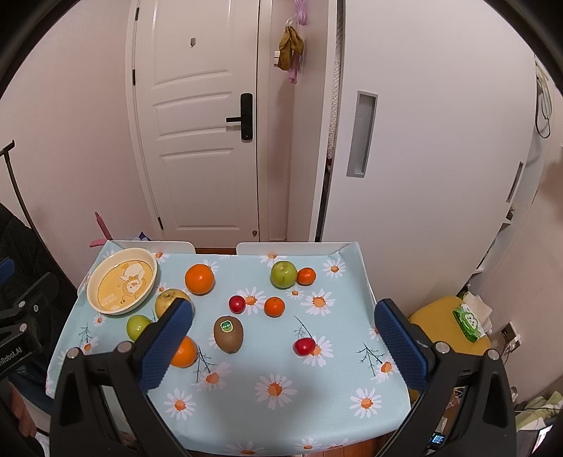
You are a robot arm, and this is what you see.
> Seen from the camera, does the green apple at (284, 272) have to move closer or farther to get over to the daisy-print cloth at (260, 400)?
closer
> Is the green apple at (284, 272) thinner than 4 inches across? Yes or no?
yes
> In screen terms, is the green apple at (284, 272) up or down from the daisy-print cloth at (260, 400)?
up
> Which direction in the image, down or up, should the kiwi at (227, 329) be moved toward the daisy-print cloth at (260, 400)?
down
